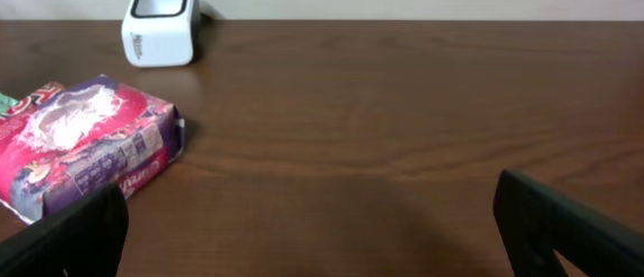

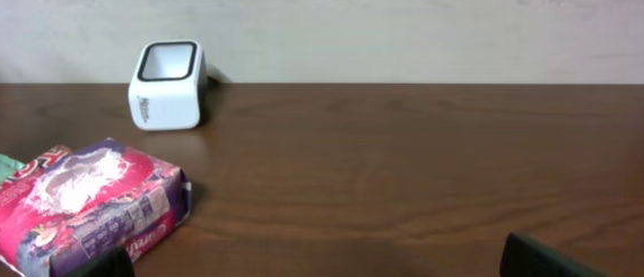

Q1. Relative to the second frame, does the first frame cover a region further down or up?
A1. down

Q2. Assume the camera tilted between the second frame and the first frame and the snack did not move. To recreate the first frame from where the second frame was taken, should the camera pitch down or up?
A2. down

